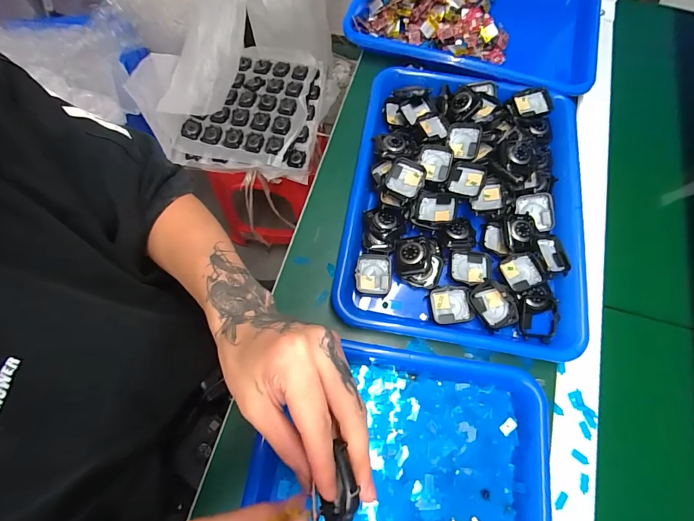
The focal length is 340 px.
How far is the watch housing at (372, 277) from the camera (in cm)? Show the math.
Endpoints: (372, 253), (372, 296)
Physical size: about 4.5 cm
Apparent size = 296 - 253 = 43 px
Distance = focal length * physical size / apparent size = 340 * 4.5 / 43 = 35.6 cm
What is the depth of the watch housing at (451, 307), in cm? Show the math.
Endpoints: (430, 305), (470, 305)
Physical size: about 4.1 cm
Apparent size = 470 - 430 = 40 px
Distance = focal length * physical size / apparent size = 340 * 4.1 / 40 = 34.8 cm
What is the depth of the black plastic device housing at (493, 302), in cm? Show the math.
Endpoints: (485, 281), (505, 327)
Physical size: about 5.1 cm
Apparent size = sqrt((505 - 485)^2 + (327 - 281)^2) = 50 px
Distance = focal length * physical size / apparent size = 340 * 5.1 / 50 = 34.7 cm
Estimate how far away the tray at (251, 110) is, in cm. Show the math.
Endpoints: (181, 124), (318, 124)
Physical size: about 33.4 cm
Apparent size = 318 - 181 = 137 px
Distance = focal length * physical size / apparent size = 340 * 33.4 / 137 = 82.9 cm
